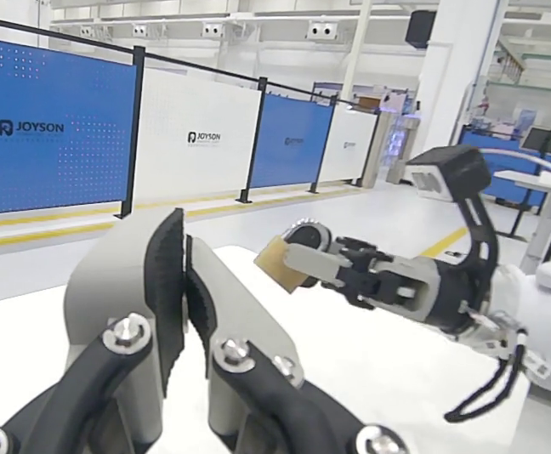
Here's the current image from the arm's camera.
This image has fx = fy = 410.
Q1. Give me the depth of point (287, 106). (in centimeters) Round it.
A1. 404 centimeters from the camera.

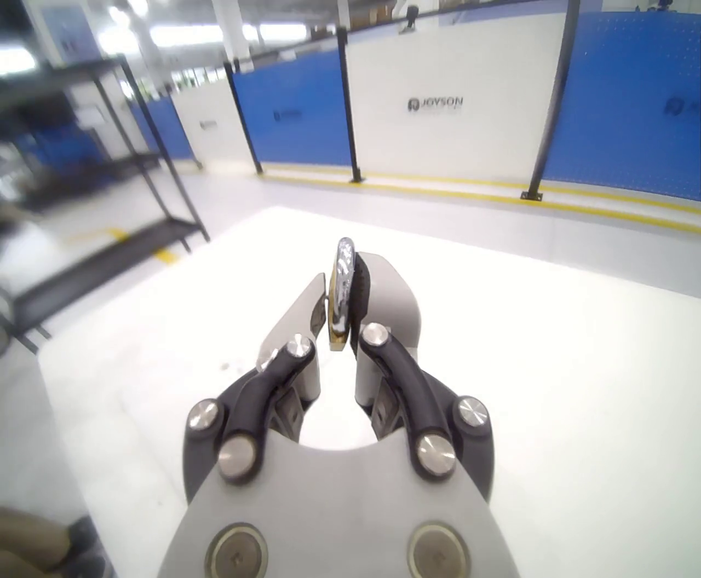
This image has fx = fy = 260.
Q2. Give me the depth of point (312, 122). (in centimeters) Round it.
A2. 250 centimeters from the camera.

